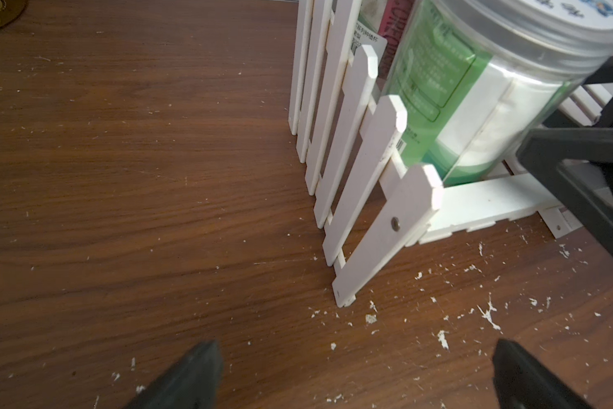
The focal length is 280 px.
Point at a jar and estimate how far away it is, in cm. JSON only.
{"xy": [514, 27], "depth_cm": 10.0}
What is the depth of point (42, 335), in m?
0.186
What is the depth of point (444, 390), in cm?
22.9
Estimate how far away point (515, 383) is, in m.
0.080
